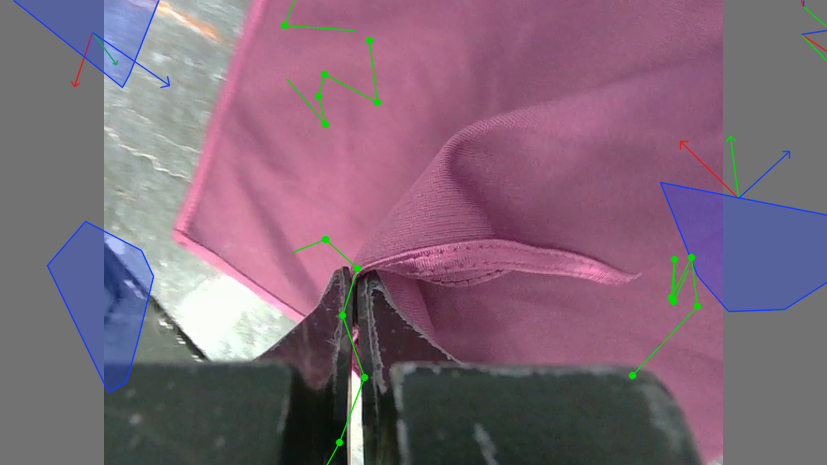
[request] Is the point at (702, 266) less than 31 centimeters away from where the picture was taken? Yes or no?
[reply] Yes
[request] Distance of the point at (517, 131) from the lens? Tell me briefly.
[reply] Approximately 17.3 centimeters.
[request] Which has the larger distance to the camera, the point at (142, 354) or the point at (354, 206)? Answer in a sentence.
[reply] I think the point at (142, 354).
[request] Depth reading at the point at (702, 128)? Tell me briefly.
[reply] 17.1 centimeters or so.
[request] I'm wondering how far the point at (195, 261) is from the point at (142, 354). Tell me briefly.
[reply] Looks like 9.9 centimeters.
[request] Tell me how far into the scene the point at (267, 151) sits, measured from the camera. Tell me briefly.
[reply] Somewhere near 23.3 centimeters.
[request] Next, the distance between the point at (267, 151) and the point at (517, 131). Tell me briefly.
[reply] Roughly 12.8 centimeters.
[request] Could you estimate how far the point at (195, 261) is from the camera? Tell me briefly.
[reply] About 27.1 centimeters.
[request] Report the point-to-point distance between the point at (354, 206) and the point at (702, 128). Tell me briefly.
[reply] approx 14.3 centimeters
